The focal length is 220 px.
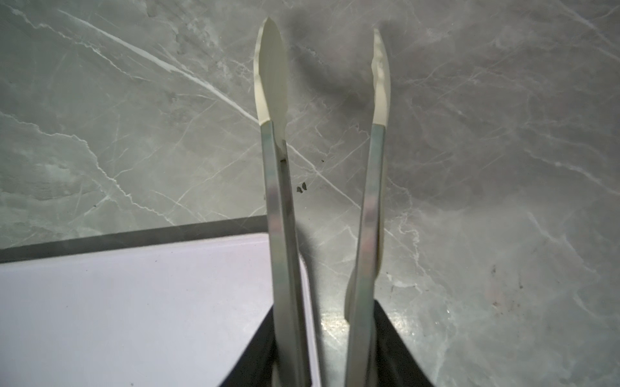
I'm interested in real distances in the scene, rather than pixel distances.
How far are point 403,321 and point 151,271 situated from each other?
21.0 cm

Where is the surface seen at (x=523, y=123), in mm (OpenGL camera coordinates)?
(146, 43, -159)

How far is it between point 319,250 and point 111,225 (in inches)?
7.29

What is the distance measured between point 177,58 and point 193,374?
0.820ft

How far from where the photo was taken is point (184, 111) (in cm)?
18.4

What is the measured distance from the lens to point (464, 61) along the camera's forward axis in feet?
0.535

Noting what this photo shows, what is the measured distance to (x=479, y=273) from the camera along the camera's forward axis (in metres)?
0.163

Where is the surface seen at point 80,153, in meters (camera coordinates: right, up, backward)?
(-0.218, 0.027, -0.193)

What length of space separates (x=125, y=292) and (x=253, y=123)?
0.175m

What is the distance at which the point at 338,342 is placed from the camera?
0.565ft

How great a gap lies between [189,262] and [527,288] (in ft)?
0.863

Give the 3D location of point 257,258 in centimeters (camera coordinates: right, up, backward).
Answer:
(-5.4, -5.4, -17.6)

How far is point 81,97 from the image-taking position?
19.3 centimetres

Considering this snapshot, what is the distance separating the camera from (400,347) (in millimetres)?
66

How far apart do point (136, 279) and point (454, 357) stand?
265mm

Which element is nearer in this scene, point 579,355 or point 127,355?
point 579,355

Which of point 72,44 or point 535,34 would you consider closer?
point 535,34

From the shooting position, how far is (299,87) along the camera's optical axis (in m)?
0.175

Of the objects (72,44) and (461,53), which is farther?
(72,44)

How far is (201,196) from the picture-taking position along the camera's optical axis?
183 mm

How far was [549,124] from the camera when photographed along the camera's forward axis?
0.158 m
